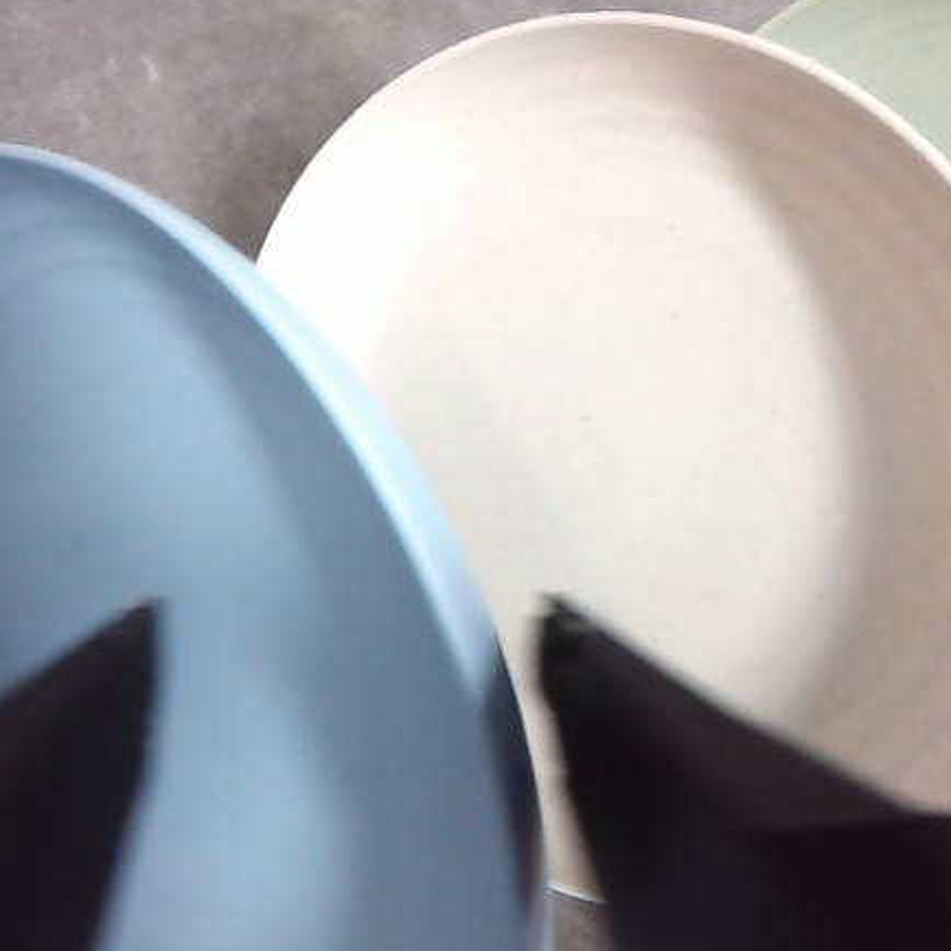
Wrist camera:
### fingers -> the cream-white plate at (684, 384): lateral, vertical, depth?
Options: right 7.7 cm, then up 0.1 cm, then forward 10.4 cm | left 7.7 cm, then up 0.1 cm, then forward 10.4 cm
right 7.7 cm, then up 0.1 cm, then forward 10.4 cm

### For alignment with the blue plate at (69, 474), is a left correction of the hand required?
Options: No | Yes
Yes

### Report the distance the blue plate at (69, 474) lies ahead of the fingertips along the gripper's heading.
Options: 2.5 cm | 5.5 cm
5.5 cm

